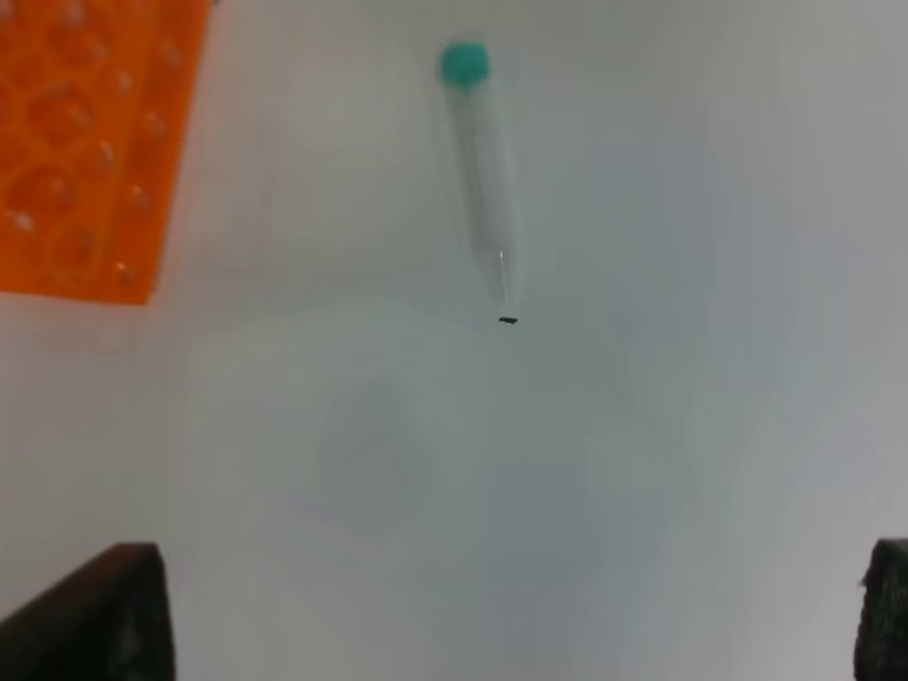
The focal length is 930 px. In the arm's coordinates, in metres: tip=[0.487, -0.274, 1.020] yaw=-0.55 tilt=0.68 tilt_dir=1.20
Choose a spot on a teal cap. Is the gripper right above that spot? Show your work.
Teal cap: pixel (464, 61)
Going straight down, the gripper lands at: (566, 619)
Offset right in the image ≈ -0.041 m
Offset up in the image ≈ 0.252 m
Image right, in the arm's axes = (cos(yaw), sin(yaw)) = (cos(-0.55), sin(-0.55)) = (0.853, -0.523)
Image up, in the arm's axes = (-sin(yaw), cos(yaw)) = (0.523, 0.853)
Move = offset right × image right + offset up × image up = -0.041 × (0.853, -0.523) + 0.252 × (0.523, 0.853) = (0.097, 0.236) m
New position = tip + move = (0.487, -0.274) + (0.097, 0.236) = (0.584, -0.038) m
Distance to move = √(0.097² + 0.236²) = 0.255 m
Lined up (within 0.02 m)? 0.255 ≥ 0.02, so no
